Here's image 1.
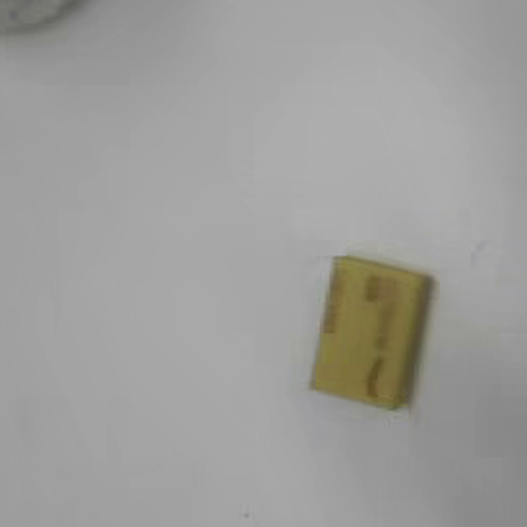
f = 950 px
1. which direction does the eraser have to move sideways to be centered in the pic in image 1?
Left.
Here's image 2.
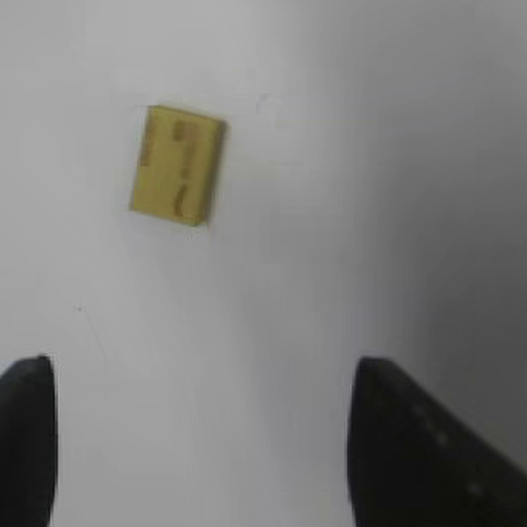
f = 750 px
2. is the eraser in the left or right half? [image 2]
Left.
